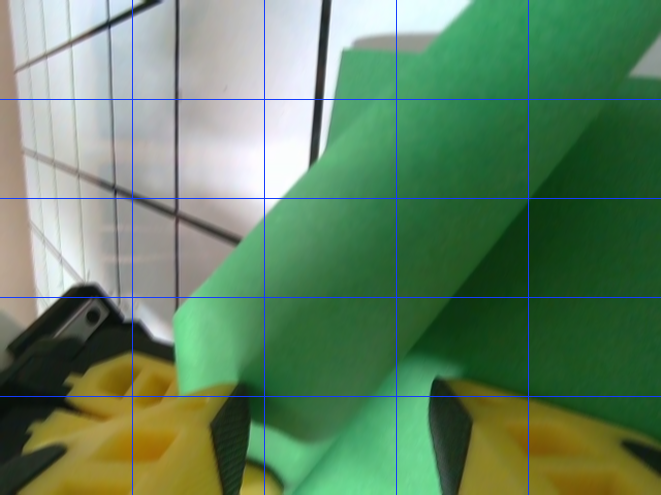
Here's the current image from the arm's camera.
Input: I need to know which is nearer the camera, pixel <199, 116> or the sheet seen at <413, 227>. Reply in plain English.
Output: The sheet seen at <413, 227> is in front.
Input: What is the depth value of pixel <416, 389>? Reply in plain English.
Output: I'd estimate 4 inches.
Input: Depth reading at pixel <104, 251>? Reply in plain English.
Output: Somewhere near 12 inches.
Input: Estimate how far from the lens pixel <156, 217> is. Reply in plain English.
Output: I'd estimate 9 inches.
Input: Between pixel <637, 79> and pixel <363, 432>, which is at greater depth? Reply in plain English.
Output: I think pixel <363, 432>.
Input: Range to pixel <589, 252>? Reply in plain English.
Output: The camera is 3 inches from pixel <589, 252>.
